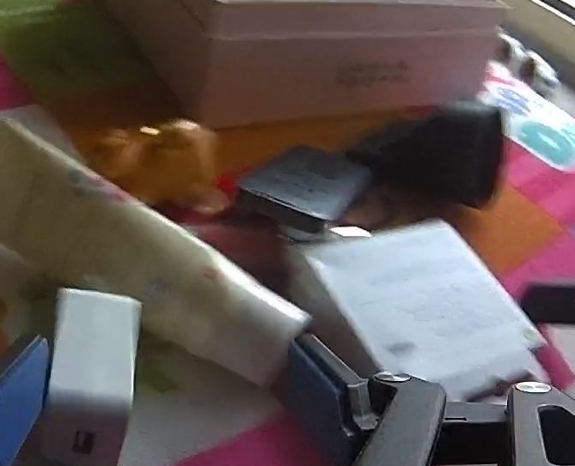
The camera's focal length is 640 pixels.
[INFO] d_depth(the point at 408,166, the point at 526,325): 0.090 meters
[INFO] the point at 117,385 depth value: 0.142 meters
[INFO] lens-to-point at 348,299 distance: 0.211 meters
[INFO] 3D dist the point at 73,261 to the point at 348,299: 0.091 meters
[INFO] camera range to the point at 73,261: 0.200 meters
[INFO] depth to the point at 265,326: 0.187 meters
[INFO] camera range to the point at 186,112: 0.320 meters
